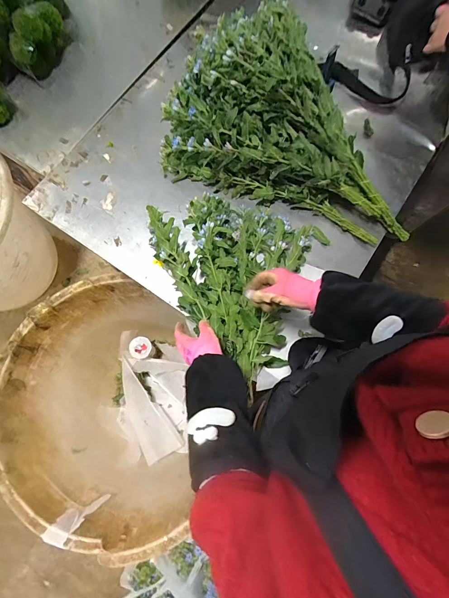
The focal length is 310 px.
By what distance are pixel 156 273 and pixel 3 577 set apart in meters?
1.505

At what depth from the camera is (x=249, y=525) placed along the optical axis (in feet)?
0.892

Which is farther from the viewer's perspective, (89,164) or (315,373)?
(89,164)

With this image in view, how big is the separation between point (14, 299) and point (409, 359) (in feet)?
4.769

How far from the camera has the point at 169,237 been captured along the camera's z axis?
0.670 m

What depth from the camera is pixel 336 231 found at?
0.753 meters

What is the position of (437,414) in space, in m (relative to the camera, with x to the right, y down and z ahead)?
(0.145, 0.078, 0.209)

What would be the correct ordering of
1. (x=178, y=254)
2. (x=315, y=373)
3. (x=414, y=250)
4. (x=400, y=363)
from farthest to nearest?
(x=414, y=250), (x=178, y=254), (x=315, y=373), (x=400, y=363)

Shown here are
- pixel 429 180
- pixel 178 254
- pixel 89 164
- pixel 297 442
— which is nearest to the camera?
pixel 297 442

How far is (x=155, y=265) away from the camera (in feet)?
2.371

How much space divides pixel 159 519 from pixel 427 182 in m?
1.337

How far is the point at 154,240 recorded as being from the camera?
67.3 centimetres

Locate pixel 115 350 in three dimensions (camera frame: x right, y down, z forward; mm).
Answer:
(-480, 226, 1345)

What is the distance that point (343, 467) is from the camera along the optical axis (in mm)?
231

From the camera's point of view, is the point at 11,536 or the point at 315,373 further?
the point at 11,536

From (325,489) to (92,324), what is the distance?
3.460ft

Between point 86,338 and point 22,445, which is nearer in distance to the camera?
point 22,445

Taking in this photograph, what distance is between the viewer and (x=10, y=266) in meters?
1.128

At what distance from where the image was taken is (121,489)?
3.291 feet

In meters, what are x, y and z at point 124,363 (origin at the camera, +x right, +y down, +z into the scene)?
(-0.425, 0.275, 1.297)

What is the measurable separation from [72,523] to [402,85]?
4.980 feet

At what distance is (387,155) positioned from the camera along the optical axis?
2.721ft

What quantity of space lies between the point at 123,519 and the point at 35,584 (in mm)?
767
